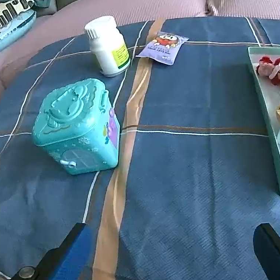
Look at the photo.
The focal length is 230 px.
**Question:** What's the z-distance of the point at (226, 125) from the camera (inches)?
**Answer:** 10.0 in

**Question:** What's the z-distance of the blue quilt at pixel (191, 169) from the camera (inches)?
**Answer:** 9.1 in

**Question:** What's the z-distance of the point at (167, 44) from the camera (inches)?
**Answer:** 14.4 in

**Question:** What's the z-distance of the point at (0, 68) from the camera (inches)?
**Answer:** 30.2 in

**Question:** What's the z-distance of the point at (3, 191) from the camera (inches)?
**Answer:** 11.1 in

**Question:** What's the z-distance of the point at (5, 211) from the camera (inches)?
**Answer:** 10.1 in

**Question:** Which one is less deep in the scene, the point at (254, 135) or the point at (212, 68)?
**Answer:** the point at (254, 135)

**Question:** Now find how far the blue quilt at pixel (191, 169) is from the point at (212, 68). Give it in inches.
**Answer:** 7.2 in

